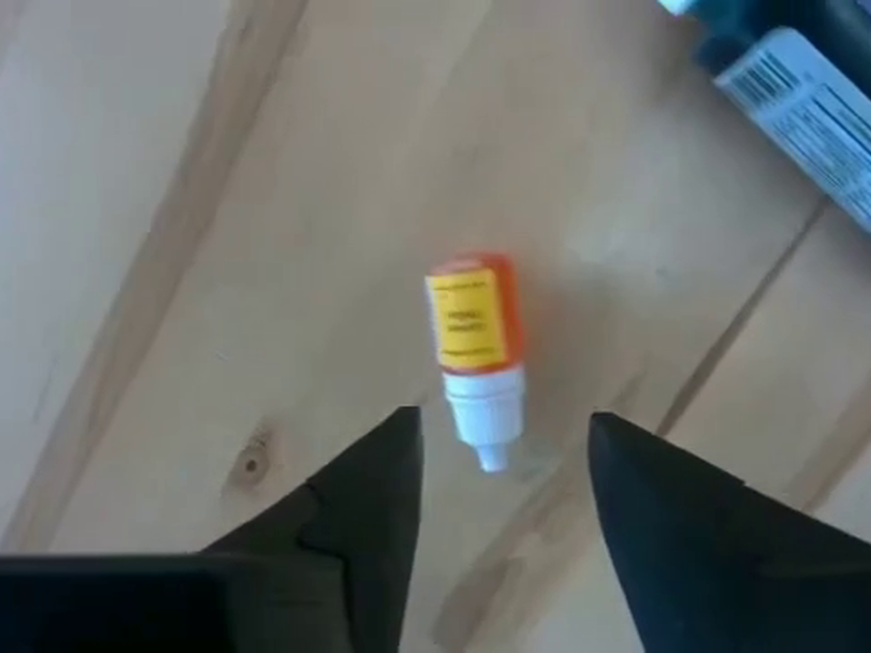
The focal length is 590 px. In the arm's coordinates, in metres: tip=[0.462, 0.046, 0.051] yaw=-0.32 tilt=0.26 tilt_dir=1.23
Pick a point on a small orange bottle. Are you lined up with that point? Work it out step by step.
Small orange bottle: pixel (474, 354)
Spot straight below the gripper: (501, 416)
Offset right in the picture ≈ -0.005 m
Offset up in the picture ≈ 0.013 m
Picture right, in the arm's axes = (cos(yaw), sin(yaw)) = (cos(-0.32), sin(-0.32)) = (0.949, -0.315)
Picture up, in the arm's axes = (-sin(yaw), cos(yaw)) = (0.315, 0.949)
Move = offset right × picture right + offset up × picture up = -0.005 × (0.949, -0.315) + 0.013 × (0.315, 0.949) = (-0.001, 0.014) m
Goal = tip + move = (0.462, 0.046) + (-0.001, 0.014) = (0.461, 0.060) m
Length of the move = √((-0.001)² + 0.014²) = 0.014 m
Lined up (within 0.02 m)? 0.014 < 0.02, so yes
